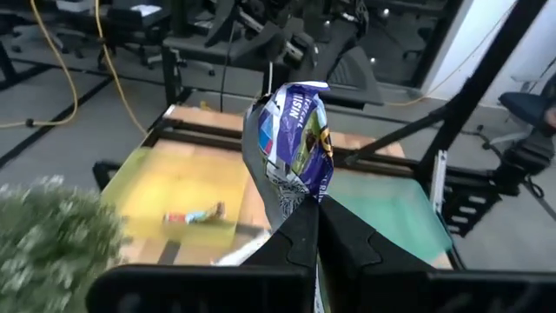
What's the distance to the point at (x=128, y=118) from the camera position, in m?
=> Maybe 2.069 meters.
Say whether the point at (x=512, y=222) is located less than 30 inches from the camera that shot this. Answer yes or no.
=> No.
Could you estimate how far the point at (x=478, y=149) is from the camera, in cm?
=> I'd say 244.6 centimeters.
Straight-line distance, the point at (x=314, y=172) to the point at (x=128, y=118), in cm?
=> The distance is about 229.6 centimeters.
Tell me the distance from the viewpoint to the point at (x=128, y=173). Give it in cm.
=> It's 59.6 centimeters away.
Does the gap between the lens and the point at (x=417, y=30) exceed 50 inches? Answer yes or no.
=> Yes.
